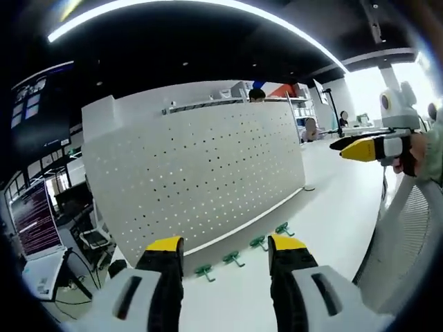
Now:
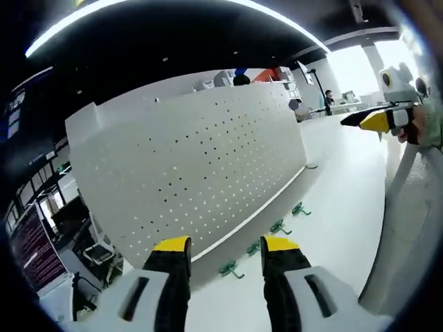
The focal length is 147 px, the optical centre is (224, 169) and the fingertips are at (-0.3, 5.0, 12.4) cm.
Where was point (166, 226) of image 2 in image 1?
[156, 222]
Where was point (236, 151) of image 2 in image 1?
[238, 162]
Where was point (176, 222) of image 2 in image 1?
[166, 220]
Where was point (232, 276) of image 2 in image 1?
[204, 278]
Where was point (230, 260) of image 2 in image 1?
[208, 264]
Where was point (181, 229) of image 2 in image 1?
[169, 228]
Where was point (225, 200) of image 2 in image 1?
[213, 209]
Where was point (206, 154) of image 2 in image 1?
[210, 162]
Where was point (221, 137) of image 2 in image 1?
[225, 149]
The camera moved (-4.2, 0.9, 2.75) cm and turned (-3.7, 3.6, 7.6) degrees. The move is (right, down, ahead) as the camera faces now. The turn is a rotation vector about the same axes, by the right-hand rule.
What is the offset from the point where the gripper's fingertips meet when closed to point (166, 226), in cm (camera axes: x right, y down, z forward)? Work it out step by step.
Match in image 1: (156, 222)
Lens distortion: too large to triangulate
Estimated depth ~ 28.6 cm
Right of the camera ~ -12.6 cm
Down from the camera ~ 12.5 cm
From the fingertips = (right, down, depth) - fingertips = (-12.6, 12.5, 28.6) - (-0.3, 5.0, 12.4) = (-12.3, 7.5, 16.2) cm
Between the fingers? no
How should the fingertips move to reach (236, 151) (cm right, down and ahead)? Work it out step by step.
Match in image 1: (238, 162)
Lens distortion: small
With the camera's turn undone = (238, 162) rotated by (3.7, -3.6, -7.6) degrees = (227, 151)
Shift in x = 227 - 236 = -9 px, too small to triangulate
Estimated depth ~ 37.2 cm
Right of the camera ~ 3.1 cm
Down from the camera ~ -4.7 cm
From the fingertips = (right, down, depth) - fingertips = (3.1, -4.7, 37.2) - (-0.3, 5.0, 12.4) = (3.4, -9.7, 24.8) cm
Between the fingers? no
